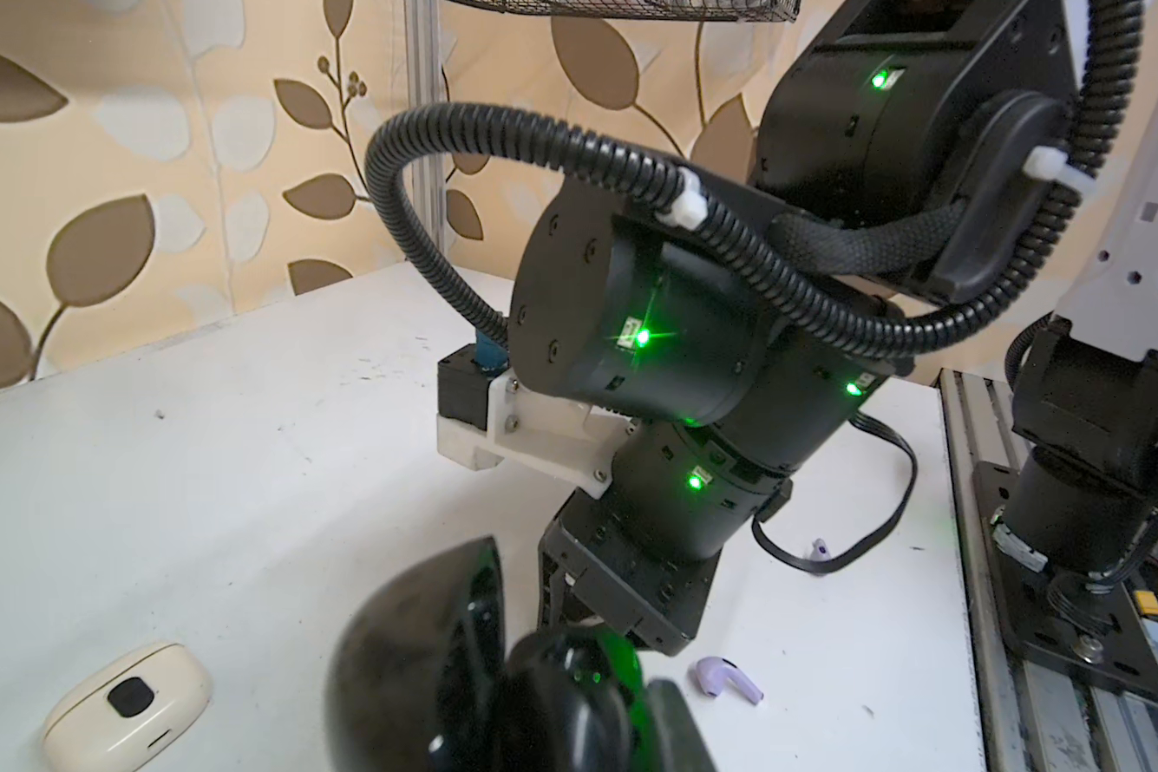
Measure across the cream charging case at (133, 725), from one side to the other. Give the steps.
Real size ~ 4.2 cm
Edge pixels: (96, 673), (155, 755)
Apparent size = sqrt((155 - 96)**2 + (755 - 673)**2) = 101 px
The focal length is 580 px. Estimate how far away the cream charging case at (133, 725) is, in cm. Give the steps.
Depth = focal length * real size / apparent size = 580 * 4.2 / 101 = 24.1 cm
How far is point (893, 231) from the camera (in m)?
0.155
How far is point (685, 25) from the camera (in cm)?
67.0
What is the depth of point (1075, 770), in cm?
26.4
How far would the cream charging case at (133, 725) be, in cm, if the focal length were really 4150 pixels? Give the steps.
Depth = focal length * real size / apparent size = 4150 * 4.2 / 101 = 172.6 cm
